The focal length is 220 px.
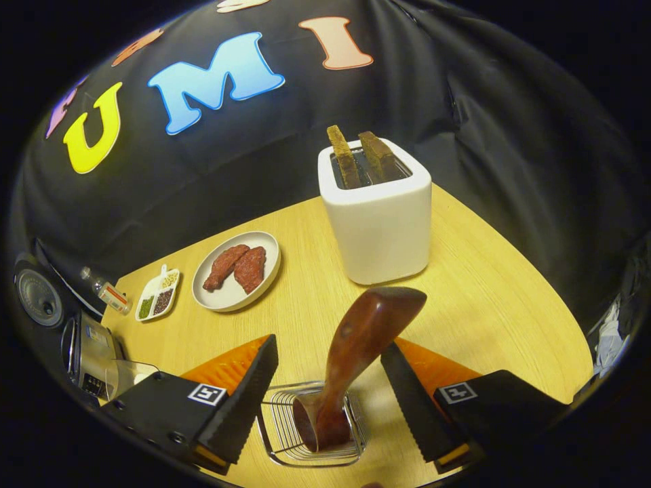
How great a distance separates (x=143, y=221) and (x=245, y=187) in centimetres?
37.7

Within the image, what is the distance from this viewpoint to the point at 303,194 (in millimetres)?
644

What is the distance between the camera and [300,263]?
37.6 cm

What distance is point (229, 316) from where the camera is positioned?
1.069 ft

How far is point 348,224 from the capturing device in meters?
0.224

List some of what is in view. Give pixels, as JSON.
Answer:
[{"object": "wire chopstick holder", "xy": [310, 430]}]

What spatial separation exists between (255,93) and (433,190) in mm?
535

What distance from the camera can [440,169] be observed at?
65.0 cm

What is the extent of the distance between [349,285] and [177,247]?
617mm

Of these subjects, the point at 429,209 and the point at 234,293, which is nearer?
the point at 429,209

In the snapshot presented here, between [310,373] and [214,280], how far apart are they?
26.5cm

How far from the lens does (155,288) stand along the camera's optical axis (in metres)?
0.435

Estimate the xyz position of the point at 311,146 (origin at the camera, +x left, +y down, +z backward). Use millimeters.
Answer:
(41, -316, -566)

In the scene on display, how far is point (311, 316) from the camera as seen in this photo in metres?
0.290

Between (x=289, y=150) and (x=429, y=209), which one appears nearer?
(x=429, y=209)

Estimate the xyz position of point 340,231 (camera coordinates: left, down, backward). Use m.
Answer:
(-0.017, -0.015, -0.237)

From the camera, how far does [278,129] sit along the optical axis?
0.513 meters

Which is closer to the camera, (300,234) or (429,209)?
(429,209)
